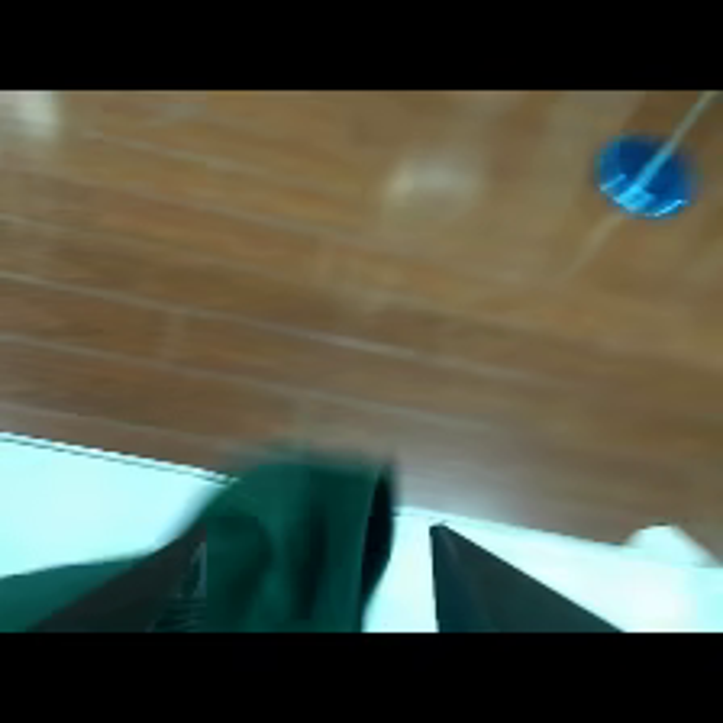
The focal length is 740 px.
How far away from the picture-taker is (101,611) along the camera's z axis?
0.455ft

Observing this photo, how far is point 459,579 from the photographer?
170 millimetres

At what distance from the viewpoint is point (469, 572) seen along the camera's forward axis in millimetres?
163

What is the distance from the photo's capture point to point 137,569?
160 mm
